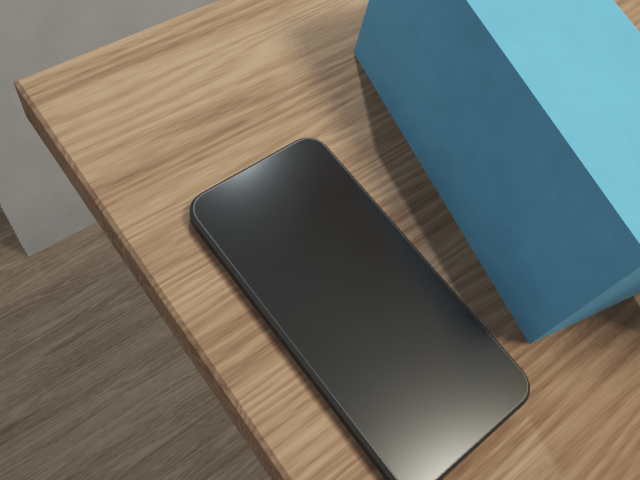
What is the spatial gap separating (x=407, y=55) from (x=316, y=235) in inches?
3.63

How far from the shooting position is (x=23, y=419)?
37.62 inches

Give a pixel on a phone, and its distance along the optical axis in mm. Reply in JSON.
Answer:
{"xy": [360, 311], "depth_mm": 267}

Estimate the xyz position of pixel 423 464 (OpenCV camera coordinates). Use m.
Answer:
(0.038, 0.083, 0.243)

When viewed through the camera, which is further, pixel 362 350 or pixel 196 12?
pixel 196 12

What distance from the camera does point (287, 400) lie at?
0.254 meters

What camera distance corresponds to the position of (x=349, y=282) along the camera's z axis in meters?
0.272

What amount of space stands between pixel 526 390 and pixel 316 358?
0.281ft

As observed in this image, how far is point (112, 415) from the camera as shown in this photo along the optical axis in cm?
97.8

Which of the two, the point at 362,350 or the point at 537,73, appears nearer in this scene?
the point at 537,73

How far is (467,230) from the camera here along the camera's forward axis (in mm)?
297

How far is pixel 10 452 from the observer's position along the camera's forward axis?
3.062 ft

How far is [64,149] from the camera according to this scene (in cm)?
28.8

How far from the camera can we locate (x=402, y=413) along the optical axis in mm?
251

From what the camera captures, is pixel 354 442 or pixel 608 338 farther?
pixel 608 338

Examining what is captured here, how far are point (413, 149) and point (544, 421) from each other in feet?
0.446

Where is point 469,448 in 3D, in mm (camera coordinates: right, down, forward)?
(57, 79, 249)

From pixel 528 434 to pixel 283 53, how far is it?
212 millimetres
